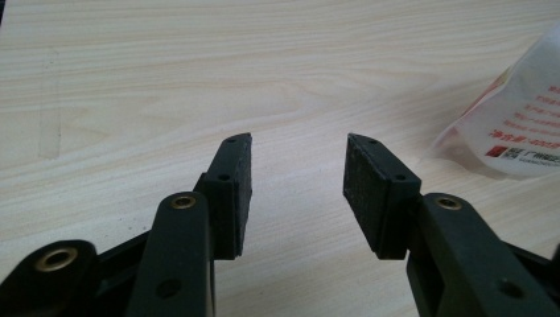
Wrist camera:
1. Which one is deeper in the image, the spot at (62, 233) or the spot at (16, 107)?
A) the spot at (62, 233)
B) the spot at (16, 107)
B
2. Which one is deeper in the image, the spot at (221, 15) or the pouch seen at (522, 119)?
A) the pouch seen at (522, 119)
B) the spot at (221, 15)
B
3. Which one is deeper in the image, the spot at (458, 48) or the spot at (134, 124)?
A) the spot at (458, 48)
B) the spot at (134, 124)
A
